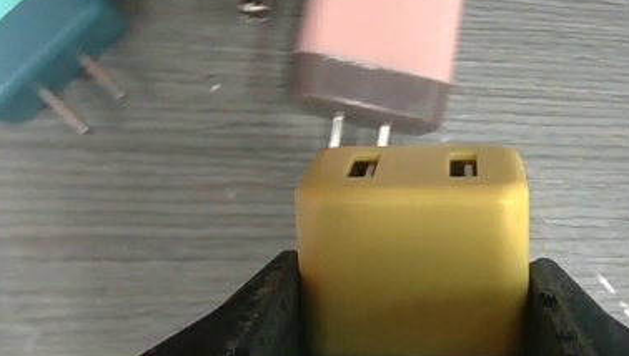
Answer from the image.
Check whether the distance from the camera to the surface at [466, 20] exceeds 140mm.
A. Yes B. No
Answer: A. Yes
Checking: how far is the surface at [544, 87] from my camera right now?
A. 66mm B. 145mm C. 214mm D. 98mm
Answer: C. 214mm
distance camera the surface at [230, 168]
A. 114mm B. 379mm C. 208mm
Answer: C. 208mm
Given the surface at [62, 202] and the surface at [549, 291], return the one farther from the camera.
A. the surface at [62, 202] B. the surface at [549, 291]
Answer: A. the surface at [62, 202]
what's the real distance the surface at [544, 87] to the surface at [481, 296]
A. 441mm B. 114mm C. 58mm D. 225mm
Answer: B. 114mm
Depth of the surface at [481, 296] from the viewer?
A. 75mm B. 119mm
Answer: B. 119mm
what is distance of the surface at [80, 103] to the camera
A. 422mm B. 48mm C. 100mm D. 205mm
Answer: D. 205mm
